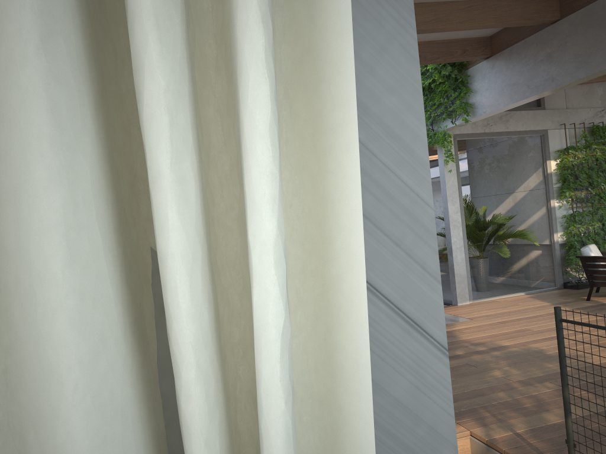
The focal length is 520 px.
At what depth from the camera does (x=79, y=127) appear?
505 mm

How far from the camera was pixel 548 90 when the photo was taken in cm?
592

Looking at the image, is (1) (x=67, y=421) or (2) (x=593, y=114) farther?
(2) (x=593, y=114)

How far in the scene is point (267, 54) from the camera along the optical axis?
544mm

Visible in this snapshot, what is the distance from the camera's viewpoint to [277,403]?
547mm

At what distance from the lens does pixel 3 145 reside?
0.50 m

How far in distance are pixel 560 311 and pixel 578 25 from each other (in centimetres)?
404

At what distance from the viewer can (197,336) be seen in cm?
54

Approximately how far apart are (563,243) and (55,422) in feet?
31.3

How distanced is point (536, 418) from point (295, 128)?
11.9 feet

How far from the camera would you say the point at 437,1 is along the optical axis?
524 cm

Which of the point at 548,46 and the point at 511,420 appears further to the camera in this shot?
the point at 548,46

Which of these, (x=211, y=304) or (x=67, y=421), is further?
(x=211, y=304)

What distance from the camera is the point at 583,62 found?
543 centimetres

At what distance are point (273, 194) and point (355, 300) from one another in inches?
6.4

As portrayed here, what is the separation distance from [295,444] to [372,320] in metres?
0.24

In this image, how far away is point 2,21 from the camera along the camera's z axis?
48 cm

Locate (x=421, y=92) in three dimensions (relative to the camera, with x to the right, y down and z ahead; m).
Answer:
(0.18, -0.20, 0.79)

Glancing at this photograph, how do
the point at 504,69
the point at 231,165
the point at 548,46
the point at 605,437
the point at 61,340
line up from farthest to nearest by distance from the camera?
1. the point at 504,69
2. the point at 548,46
3. the point at 605,437
4. the point at 231,165
5. the point at 61,340

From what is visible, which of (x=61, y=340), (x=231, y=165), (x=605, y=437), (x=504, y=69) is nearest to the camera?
(x=61, y=340)

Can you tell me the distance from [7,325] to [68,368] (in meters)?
0.10

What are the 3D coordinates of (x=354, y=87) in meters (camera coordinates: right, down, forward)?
(0.06, -0.16, 0.58)

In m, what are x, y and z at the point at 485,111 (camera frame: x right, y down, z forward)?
(2.44, -1.55, 7.01)
